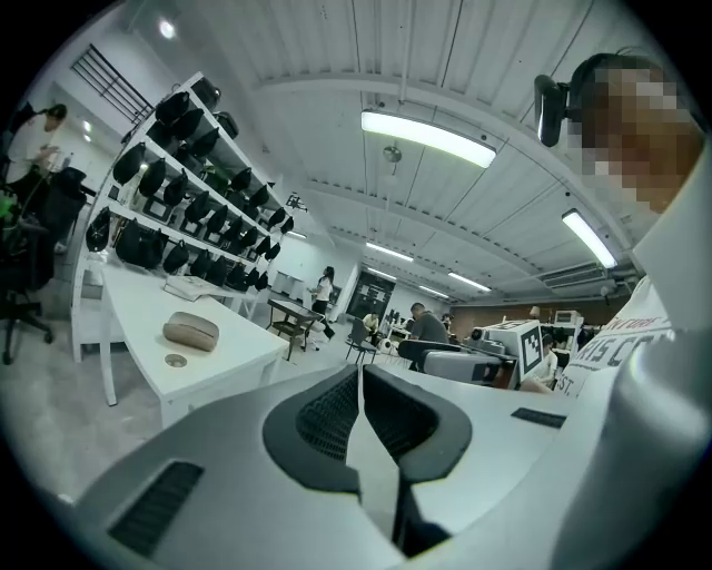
Query: Quick one: depth of the point at (253, 226)?
Result: 1.58 metres
Query: Quick one: depth of the point at (241, 227)?
Result: 1.38 metres
Query: Quick one: depth of the point at (352, 170)?
Result: 2.31 metres
Query: Quick one: depth of the point at (454, 208)?
Result: 2.19 metres
Query: Quick one: depth of the point at (327, 249)?
Result: 4.39 metres
Query: Quick one: depth of the point at (468, 324)?
Result: 4.30 metres
